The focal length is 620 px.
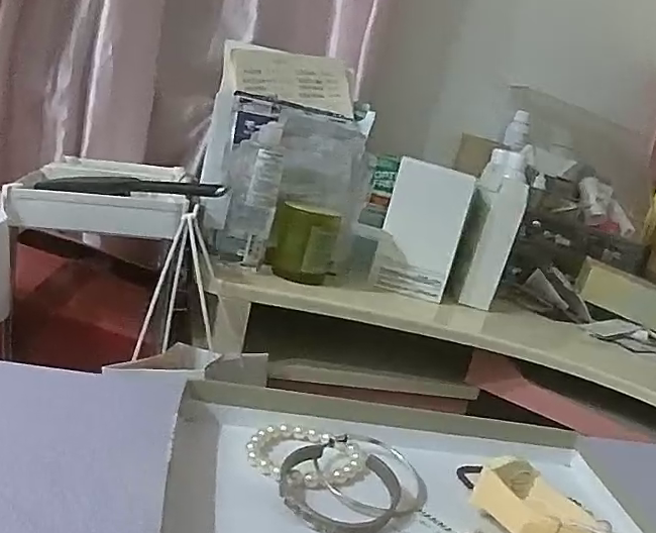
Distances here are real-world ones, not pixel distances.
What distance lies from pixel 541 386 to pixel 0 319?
27.00 inches

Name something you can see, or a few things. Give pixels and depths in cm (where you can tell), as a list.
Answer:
- pearl bracelet (272, 442)
- shallow grey box lid (197, 523): 28.5 cm
- beige watch (536, 513): 30.0 cm

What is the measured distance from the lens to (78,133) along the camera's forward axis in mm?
969

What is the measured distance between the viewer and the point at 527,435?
42.8 centimetres

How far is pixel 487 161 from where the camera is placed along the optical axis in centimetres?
115.8

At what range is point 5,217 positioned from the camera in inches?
23.32

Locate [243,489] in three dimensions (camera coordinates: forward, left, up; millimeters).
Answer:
(324, 47, -121)

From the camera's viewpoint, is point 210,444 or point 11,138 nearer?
point 210,444

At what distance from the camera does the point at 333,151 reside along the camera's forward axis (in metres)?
0.82

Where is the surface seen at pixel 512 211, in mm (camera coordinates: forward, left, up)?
(874, -264, 86)

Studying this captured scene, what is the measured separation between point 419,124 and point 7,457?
100.2 centimetres

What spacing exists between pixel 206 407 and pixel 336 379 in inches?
16.53

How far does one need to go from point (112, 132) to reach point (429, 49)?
584 mm

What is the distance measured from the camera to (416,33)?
1101 millimetres

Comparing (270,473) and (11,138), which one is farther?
(11,138)

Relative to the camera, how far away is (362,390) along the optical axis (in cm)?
81.2

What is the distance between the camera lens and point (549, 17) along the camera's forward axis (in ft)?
3.78

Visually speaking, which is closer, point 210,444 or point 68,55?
point 210,444
